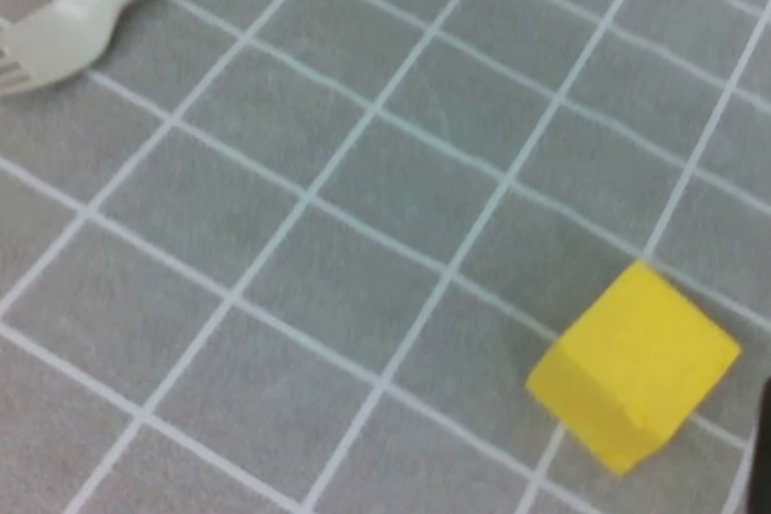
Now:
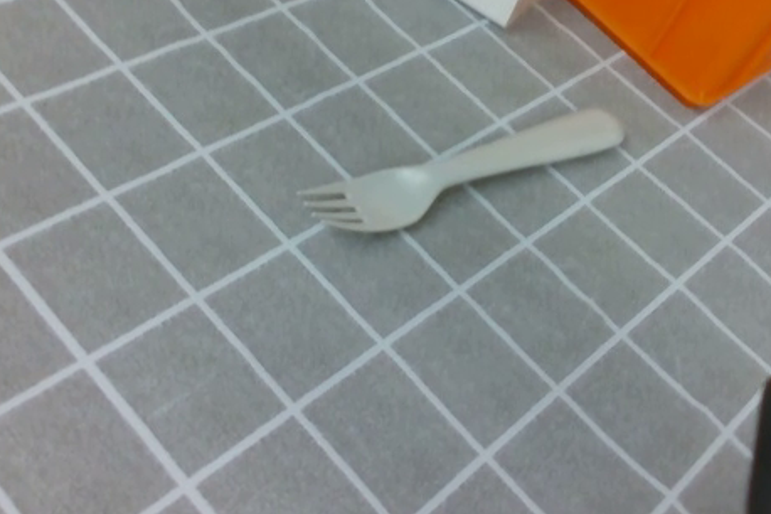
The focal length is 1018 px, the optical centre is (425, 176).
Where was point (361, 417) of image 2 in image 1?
[74, 304]
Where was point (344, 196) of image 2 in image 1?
[1, 52]
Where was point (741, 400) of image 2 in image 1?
[519, 139]
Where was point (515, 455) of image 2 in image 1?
[267, 285]
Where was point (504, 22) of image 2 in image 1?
out of view
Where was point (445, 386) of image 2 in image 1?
[171, 236]
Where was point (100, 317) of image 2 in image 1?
out of view
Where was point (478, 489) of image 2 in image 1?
[228, 338]
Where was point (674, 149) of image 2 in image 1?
out of view
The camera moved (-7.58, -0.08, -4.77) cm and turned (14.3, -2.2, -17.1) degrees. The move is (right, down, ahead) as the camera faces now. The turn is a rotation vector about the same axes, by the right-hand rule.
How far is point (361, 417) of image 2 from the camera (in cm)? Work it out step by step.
Same point in image 1: (74, 304)
Lens distortion: small
Without the rotation = (74, 304) rotated by (-14.3, 2.2, 17.1) degrees = (39, 457)
Shift in x = 39 - 361 = -322 px
Pixels from centre = 39 - 425 = -386 px
Depth = (focal length * move right - pixels from centre * move ahead) / shift = (1018 * (-7.58) - (-386) * (-4.77)) / (-322) = (-7716.44 - 1841.22) / (-322) = -9557.66 / (-322) = 29.7 cm
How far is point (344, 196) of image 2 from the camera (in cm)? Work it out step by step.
Same point in image 1: (1, 52)
Lens distortion: small
Without the rotation = (1, 52) rotated by (-14.3, 2.2, 17.1) degrees = (67, 193)
Shift in x = 67 - 344 = -277 px
Pixels from centre = 67 - 425 = -358 px
Depth = (focal length * move right - pixels from centre * move ahead) / shift = (1018 * (-7.58) - (-358) * (-4.77)) / (-277) = (-7716.44 - 1707.66) / (-277) = -9424.1 / (-277) = 34.0 cm
